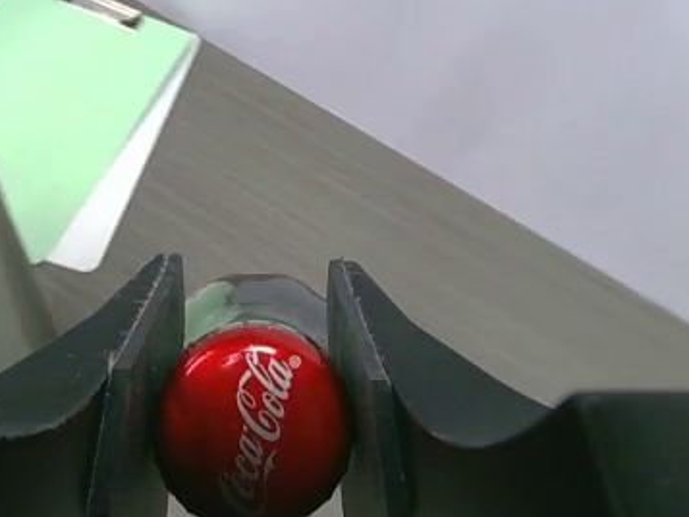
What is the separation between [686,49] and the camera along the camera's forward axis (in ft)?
1.819

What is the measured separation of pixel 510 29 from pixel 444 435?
0.599 metres

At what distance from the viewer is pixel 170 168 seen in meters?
0.733

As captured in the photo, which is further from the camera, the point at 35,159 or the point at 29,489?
the point at 35,159

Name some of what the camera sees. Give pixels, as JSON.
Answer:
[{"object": "red-capped dark glass cola bottle", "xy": [253, 427]}]

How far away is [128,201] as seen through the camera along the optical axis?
0.707 meters

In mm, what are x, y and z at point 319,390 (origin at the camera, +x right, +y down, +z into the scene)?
(-4, 17, 103)

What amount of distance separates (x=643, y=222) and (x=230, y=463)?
2.212ft

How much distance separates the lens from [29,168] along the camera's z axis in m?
0.697

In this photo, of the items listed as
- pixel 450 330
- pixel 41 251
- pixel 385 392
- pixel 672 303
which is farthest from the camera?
pixel 672 303

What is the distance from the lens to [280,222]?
73.4 centimetres

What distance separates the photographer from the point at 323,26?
71.2cm

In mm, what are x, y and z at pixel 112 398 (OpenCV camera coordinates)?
(-26, 15, 83)

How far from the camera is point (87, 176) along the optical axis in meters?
0.706

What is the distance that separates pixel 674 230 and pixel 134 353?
684 mm

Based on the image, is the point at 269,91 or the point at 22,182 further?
the point at 269,91

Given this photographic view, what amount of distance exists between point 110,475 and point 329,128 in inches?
28.79

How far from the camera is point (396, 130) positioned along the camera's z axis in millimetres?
777
